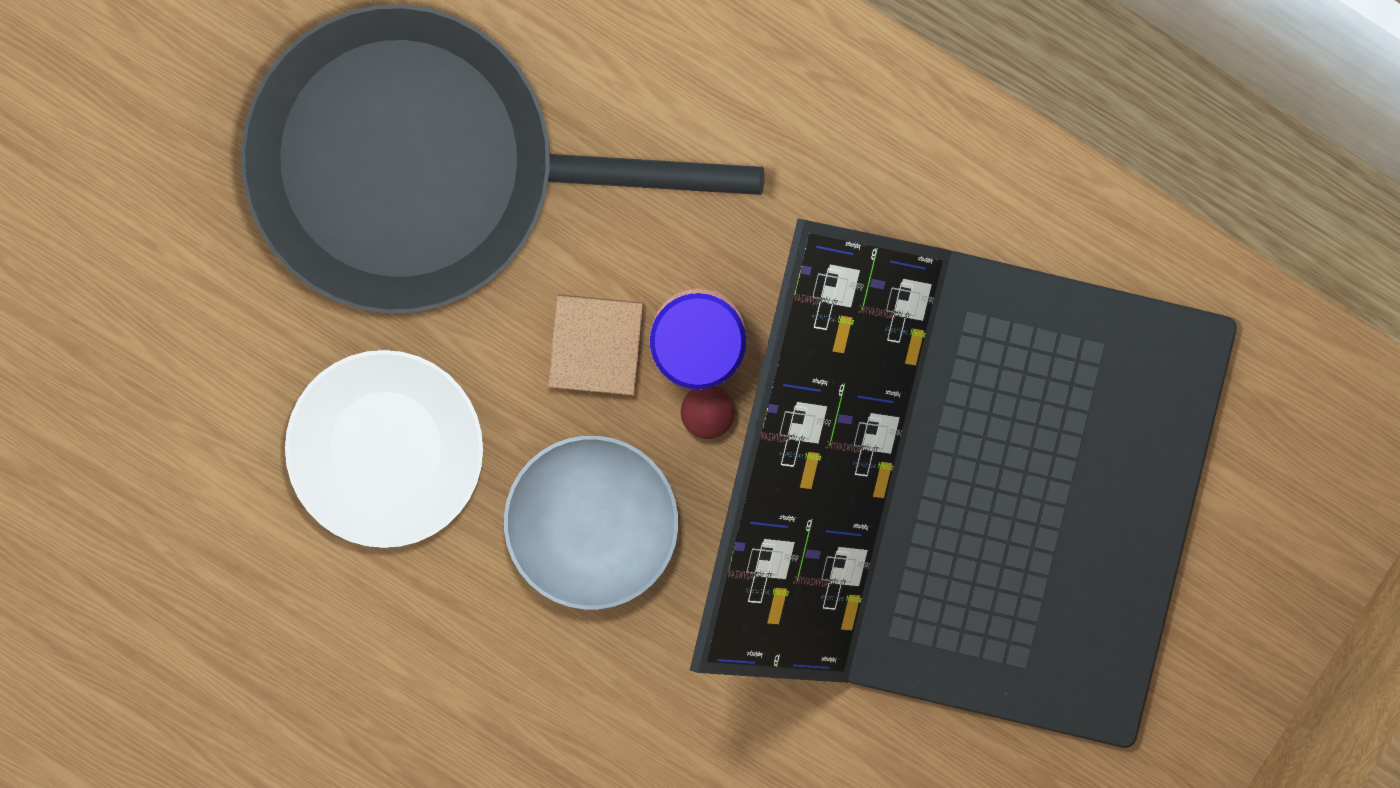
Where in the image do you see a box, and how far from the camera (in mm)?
(595, 344), 3936 mm

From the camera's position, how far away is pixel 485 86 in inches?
155.58

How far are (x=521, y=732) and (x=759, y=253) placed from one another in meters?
0.423

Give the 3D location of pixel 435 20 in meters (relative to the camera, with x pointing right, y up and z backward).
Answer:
(-0.206, 0.290, -3.916)

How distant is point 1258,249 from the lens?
15.783 ft

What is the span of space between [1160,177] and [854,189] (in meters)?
0.906

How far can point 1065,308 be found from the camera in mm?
3953

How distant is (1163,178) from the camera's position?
15.771 feet

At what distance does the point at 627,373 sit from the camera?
12.919 ft

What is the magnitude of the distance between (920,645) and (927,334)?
24.6 centimetres

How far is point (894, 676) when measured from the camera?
397.0 centimetres

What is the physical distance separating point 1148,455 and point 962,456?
14.6 cm

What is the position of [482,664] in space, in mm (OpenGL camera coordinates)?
(-172, -214, -3982)

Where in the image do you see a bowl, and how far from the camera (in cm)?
(591, 522), 397.1 cm

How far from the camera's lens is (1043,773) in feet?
13.079

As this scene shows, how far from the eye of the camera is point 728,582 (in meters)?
3.797
